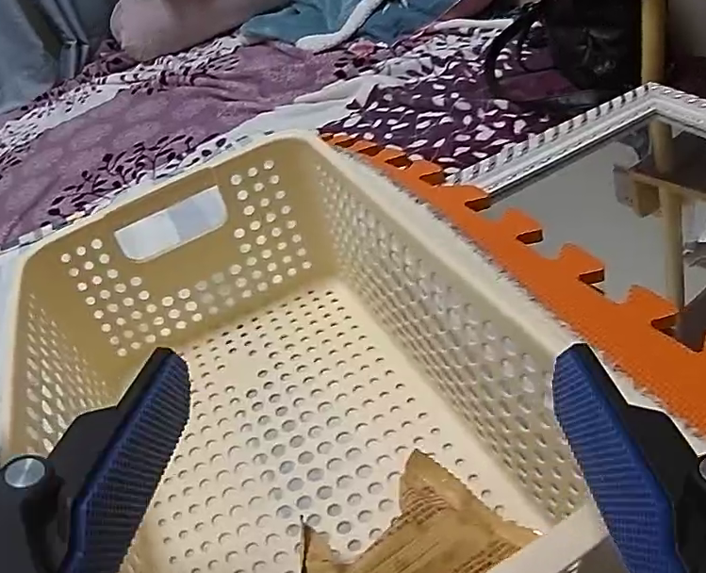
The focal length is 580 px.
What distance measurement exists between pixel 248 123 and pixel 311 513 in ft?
2.454

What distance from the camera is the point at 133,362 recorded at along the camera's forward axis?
0.365m

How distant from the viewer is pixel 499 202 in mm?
452

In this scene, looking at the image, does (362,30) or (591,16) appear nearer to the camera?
(591,16)

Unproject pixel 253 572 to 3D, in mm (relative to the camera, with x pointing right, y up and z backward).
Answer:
(-46, -133, -241)

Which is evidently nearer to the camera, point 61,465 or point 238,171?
point 61,465

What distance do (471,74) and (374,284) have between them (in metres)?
0.668

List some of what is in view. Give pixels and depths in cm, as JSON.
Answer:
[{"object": "basket", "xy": [276, 334], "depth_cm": 36.1}, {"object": "orange foam mat", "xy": [563, 275], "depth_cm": 34.0}, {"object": "tan snack bag", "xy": [410, 558], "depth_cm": 19.0}]

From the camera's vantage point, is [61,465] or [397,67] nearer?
[61,465]

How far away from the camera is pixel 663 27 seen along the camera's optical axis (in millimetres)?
526

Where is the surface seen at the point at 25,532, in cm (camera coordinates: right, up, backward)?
(-4.4, -3.6, -6.6)

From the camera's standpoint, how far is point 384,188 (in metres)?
0.270

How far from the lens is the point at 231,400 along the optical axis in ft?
1.072

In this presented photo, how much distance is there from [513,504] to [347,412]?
103 millimetres

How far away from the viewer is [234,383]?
33.6cm

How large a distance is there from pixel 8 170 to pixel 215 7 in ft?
2.078

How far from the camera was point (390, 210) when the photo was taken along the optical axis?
0.249m

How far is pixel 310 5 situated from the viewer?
126.2 cm
